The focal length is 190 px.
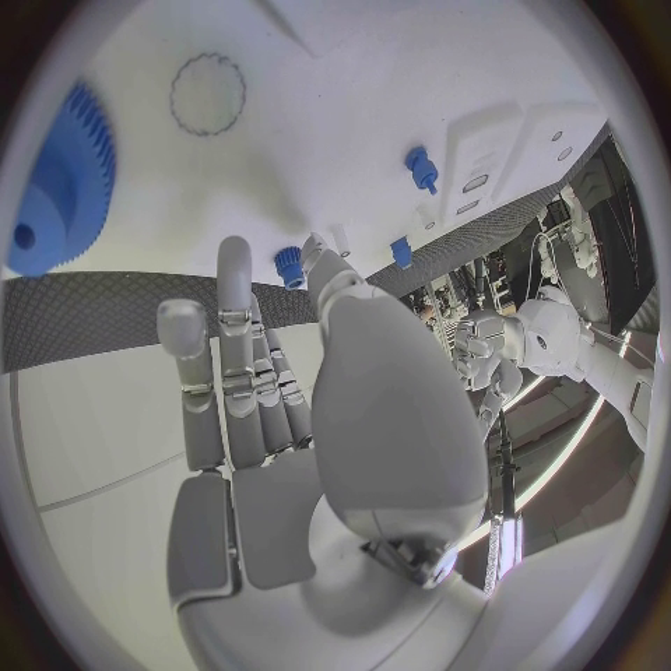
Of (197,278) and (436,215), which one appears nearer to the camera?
(197,278)

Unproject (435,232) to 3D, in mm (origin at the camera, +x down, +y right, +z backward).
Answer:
(-102, 130, -198)

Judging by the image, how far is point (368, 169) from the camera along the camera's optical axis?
0.09 m

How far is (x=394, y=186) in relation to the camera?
106 millimetres

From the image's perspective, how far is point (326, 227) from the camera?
0.412 ft

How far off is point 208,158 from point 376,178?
0.291ft

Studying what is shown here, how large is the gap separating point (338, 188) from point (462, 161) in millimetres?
84

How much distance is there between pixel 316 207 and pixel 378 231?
0.08m

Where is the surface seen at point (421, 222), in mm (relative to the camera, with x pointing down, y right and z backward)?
(-92, 93, -166)

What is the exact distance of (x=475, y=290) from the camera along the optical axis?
23.97 inches

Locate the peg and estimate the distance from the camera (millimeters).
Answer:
(290, 262), 129 millimeters

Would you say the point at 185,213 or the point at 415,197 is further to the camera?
the point at 415,197

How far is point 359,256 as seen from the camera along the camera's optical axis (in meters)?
0.20

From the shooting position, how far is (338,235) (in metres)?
0.13

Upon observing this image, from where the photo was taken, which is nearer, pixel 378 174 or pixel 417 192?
pixel 378 174

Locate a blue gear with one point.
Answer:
(63, 183)

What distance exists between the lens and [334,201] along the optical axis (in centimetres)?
10.4

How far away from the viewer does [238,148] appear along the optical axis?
53 mm
